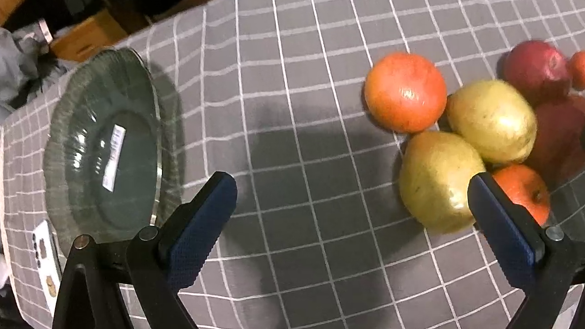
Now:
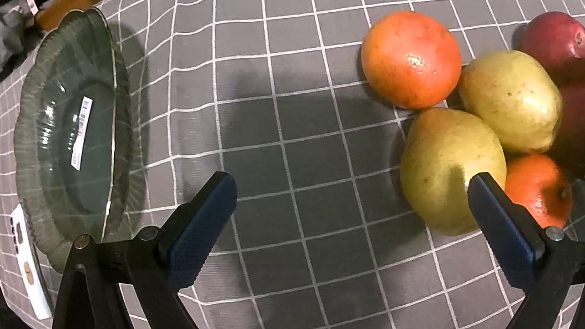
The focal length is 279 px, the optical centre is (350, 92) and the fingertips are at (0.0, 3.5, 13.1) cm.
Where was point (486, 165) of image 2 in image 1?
[466, 174]
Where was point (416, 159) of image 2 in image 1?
[410, 173]
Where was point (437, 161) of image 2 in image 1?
[426, 173]
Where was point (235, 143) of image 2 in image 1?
[263, 165]
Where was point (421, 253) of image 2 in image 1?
[420, 253]
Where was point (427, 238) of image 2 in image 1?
[425, 239]
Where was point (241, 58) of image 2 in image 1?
[265, 95]
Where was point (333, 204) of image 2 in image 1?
[343, 213]
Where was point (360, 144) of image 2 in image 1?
[366, 163]
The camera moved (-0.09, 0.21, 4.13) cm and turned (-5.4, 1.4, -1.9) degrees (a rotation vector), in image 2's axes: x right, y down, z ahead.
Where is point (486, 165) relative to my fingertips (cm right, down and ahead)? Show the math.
Match in image 1: (466, 174)
Lens distortion: noticeable, but triangulation still works here
Without the rotation = (466, 174) rotated by (5.4, -1.4, 1.9) degrees = (453, 149)
Disparity in x = 453 - 486 = -33 px
Pixels from centre = 453 - 350 = 103 px
Depth = (focal length × move right - pixels from centre × move ahead) / disparity = (279 × (-0.09) - 103 × 4.13) / (-33) = (-25.11 - 425.39) / (-33) = -450.5 / (-33) = 13.7 cm
Right of the camera ≈ 7.5 cm
Down from the camera ≈ 4.0 cm
Offset = (right, down, depth) - fingertips = (7.5, 4.0, 13.7) - (0.0, 3.5, 13.1) = (7.5, 0.5, 0.6) cm
Between the fingers? no
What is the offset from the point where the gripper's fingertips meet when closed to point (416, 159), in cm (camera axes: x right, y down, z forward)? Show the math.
Match in image 1: (410, 173)
Lens distortion: small
Without the rotation = (410, 173) rotated by (5.4, -1.4, 1.9) degrees = (399, 147)
Disparity in x = 399 - 416 = -17 px
Pixels from centre = 399 - 350 = 49 px
Depth = (focal length × move right - pixels from centre × move ahead) / disparity = (279 × (-0.09) - 49 × 4.13) / (-17) = (-25.11 - 202.37) / (-17) = -227.48 / (-17) = 13.4 cm
Right of the camera ≈ 3.3 cm
Down from the camera ≈ 3.4 cm
Offset = (right, down, depth) - fingertips = (3.3, 3.4, 13.4) - (0.0, 3.5, 13.1) = (3.3, -0.1, 0.3) cm
Between the fingers? maybe
